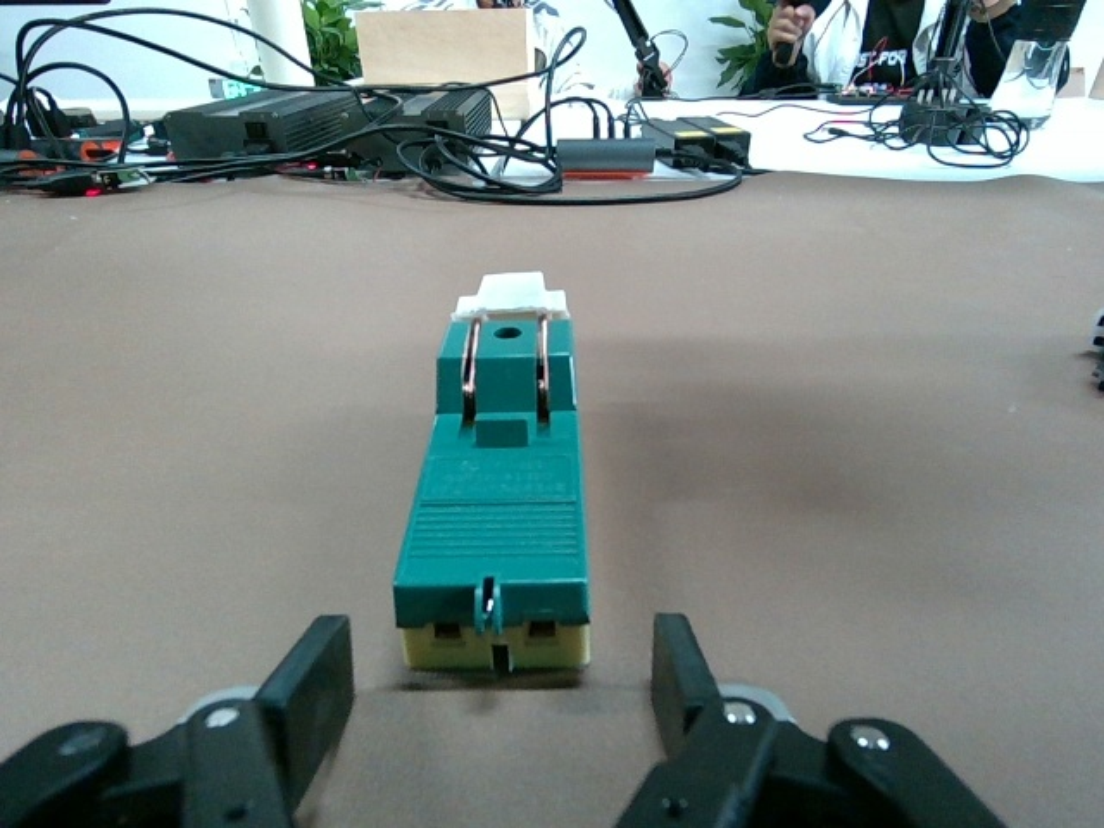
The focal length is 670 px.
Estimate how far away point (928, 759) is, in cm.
9.9
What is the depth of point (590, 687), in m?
0.153
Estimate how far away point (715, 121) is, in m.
0.747
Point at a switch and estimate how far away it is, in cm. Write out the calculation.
Pixel: (499, 502)
Opposite edges: (419, 478), (582, 470)
Size in the image = sqrt((582 - 419)^2 + (478 - 470)^2) = 163 px
True size: about 4.3 cm
Depth = focal length * true size / size in the image = 670 * 4.3 / 163 = 17.7 cm
